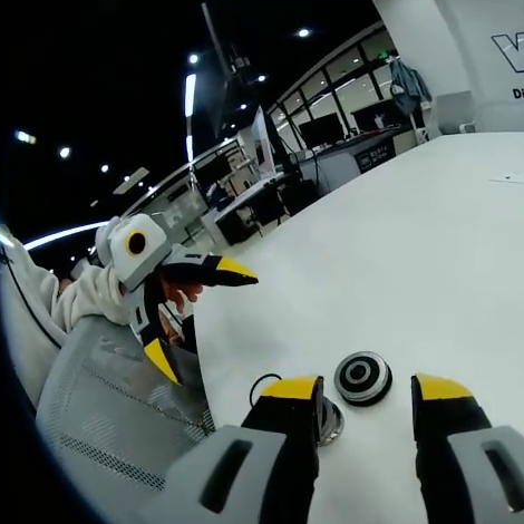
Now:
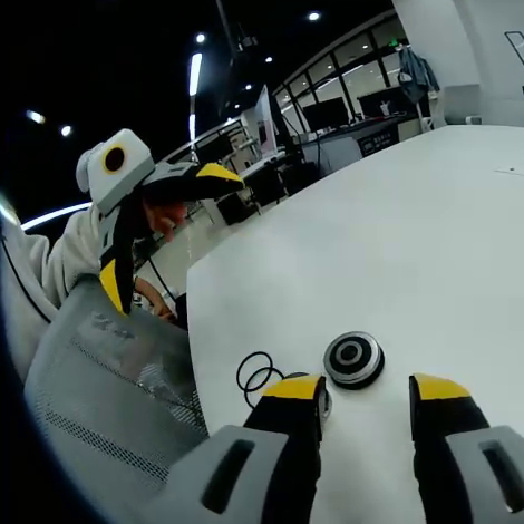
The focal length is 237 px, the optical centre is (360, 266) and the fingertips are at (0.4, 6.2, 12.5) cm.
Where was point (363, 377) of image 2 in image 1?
[372, 395]
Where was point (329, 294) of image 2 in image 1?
[335, 314]
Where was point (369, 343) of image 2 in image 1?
[377, 362]
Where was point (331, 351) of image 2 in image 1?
[341, 371]
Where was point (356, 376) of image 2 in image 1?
[365, 394]
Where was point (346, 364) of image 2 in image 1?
[355, 382]
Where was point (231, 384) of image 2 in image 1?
[244, 405]
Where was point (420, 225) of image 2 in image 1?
[422, 240]
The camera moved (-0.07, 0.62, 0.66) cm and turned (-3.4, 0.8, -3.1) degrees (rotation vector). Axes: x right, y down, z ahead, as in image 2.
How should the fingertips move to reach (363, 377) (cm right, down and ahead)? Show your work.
In image 1: (372, 395)
Lens distortion: too large to triangulate
Estimated depth ~ 14.7 cm
Right of the camera ~ 0.3 cm
Down from the camera ~ 7.4 cm
From the fingertips = (right, down, depth) - fingertips = (0.3, 7.4, 14.7) - (0.4, 6.2, 12.5) = (-0.1, 1.2, 2.2) cm
Would closing now pinch that exact spot? no
